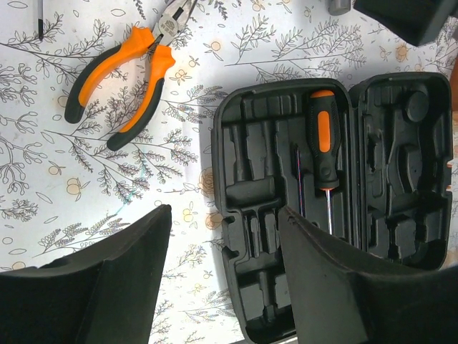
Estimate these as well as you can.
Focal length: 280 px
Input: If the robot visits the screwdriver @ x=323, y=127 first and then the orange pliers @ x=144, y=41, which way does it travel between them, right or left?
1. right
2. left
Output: 2
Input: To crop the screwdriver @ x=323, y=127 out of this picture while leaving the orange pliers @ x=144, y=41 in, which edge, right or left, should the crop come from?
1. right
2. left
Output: 1
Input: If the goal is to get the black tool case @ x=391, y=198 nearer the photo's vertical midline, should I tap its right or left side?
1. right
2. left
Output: 1
